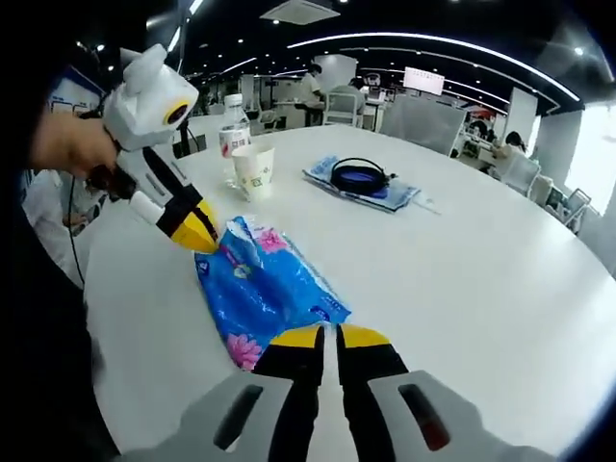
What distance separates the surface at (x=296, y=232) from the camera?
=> 27.2 cm
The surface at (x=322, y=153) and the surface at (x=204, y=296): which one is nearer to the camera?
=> the surface at (x=204, y=296)
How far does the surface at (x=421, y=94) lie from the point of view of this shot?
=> 238.7 cm
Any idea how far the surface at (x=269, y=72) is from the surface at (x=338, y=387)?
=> 641.1 cm
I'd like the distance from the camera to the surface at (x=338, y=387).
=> 12.9 cm
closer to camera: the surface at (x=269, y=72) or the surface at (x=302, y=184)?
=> the surface at (x=302, y=184)
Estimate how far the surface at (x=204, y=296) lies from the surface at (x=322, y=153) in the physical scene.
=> 50.1 cm
